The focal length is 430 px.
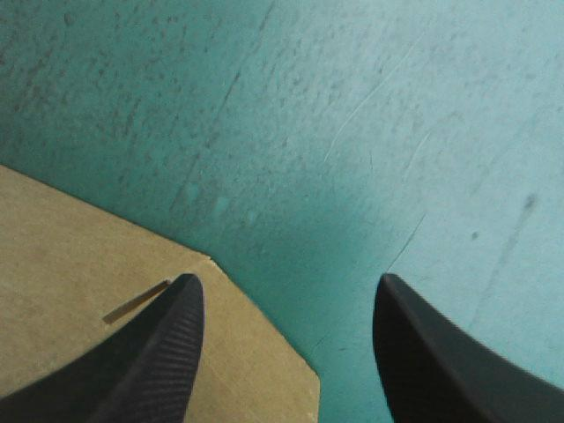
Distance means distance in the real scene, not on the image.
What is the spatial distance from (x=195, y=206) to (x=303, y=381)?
0.125 meters

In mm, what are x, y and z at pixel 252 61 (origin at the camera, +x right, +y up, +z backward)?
(-18, 82, -274)

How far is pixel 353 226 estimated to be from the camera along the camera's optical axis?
269mm

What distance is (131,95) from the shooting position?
0.281 meters

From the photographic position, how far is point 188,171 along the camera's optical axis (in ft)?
0.914

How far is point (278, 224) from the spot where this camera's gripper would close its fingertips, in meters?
0.151

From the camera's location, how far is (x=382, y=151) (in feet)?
0.876

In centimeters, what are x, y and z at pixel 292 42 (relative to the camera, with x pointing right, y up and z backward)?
(0.7, 9.2, -27.2)

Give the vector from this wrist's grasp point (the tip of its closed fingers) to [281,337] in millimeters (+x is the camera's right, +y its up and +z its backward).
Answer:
(-1, -60, -152)

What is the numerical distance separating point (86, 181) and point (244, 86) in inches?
4.71

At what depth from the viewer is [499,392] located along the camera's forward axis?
6.7cm

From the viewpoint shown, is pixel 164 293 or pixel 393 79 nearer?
pixel 164 293

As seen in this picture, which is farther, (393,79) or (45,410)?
(393,79)

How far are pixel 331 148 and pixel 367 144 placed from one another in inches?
0.87

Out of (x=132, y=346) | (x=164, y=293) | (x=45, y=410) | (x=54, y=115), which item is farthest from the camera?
(x=54, y=115)

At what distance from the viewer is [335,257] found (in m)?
0.270

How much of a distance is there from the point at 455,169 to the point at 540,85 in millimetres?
69

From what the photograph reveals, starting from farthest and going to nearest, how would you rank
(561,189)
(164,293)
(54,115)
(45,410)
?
1. (54,115)
2. (561,189)
3. (164,293)
4. (45,410)

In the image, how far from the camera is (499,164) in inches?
10.26

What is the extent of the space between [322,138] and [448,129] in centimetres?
7.6

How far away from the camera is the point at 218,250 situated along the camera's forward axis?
0.277 meters

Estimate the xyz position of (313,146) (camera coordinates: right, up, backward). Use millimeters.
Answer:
(20, 28, -271)

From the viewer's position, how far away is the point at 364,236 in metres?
0.268

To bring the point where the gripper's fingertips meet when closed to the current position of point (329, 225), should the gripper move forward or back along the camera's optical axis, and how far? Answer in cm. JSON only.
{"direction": "forward", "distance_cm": 14.8}

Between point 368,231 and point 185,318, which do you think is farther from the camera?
point 368,231

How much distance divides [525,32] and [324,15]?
0.389ft

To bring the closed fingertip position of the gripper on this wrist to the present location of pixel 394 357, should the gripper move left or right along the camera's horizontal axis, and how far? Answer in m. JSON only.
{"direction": "right", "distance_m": 0.025}
